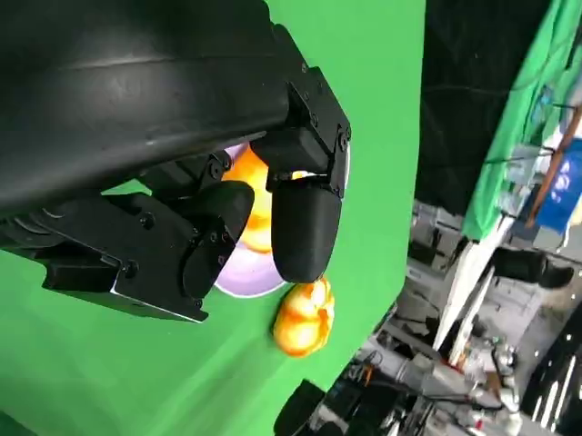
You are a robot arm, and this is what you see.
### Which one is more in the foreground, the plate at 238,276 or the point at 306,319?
Between the plate at 238,276 and the point at 306,319, the one that comes first in depth is the plate.

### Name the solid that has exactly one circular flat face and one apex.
a cone

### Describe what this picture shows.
A black robotic gripper hovers over a green surface with a pale purplish dish and orange-and-cream bread-like items, with a cluttered room in the background.

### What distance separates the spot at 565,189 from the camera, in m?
Measured from the camera, the spot at 565,189 is 0.908 meters away.

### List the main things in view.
black gripper, bread rolls, pale plate or bowl, green surface, cluttered background

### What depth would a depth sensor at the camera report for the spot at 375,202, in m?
The scene depth at the spot at 375,202 is 0.547 meters.

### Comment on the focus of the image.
The gripper is fairly sharp, while the background at the right is blurry.

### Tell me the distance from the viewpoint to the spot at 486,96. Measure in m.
The camera's distance to the spot at 486,96 comes out to 0.802 meters.

